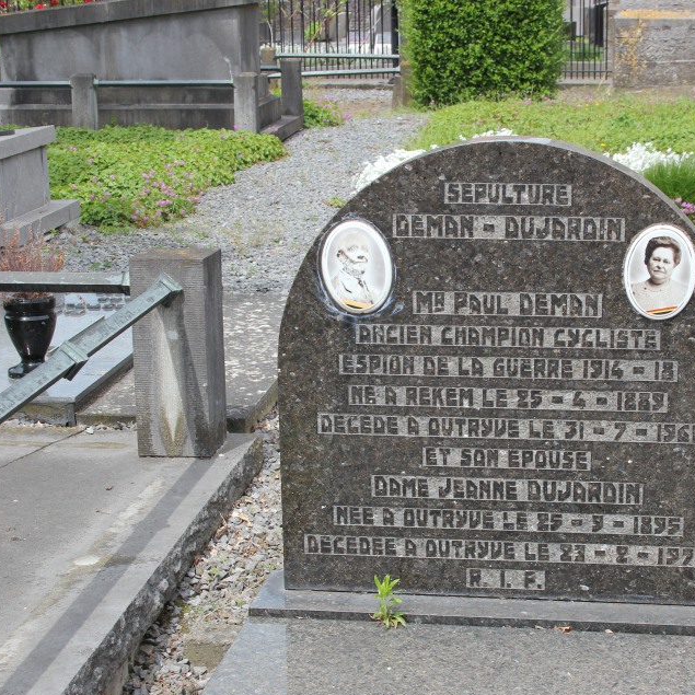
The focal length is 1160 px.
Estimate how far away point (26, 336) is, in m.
4.992
